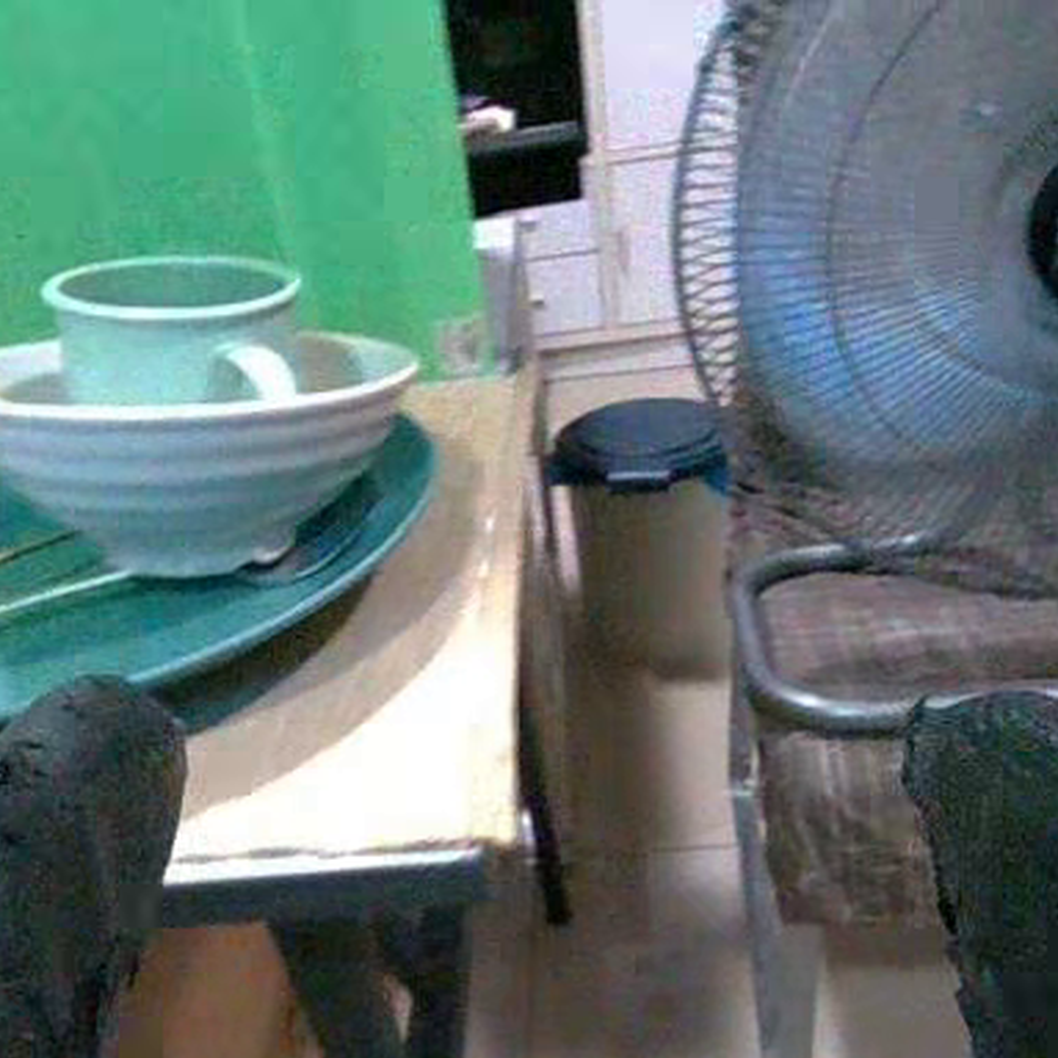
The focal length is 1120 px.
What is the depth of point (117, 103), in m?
0.47
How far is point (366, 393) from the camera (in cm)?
32.1
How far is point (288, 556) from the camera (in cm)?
35.5
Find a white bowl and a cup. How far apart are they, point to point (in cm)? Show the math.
White bowl: pixel (186, 490), depth ~ 31.1 cm
Cup: pixel (156, 330), depth ~ 32.3 cm
Offset across the image ~ 5.0 cm
Depth offset = 32.3 - 31.1 = 1.2 cm
Distance = sqrt(offset across the image**2 + depth offset**2) = sqrt(5.0**2 + 1.2**2) = 5.1 cm
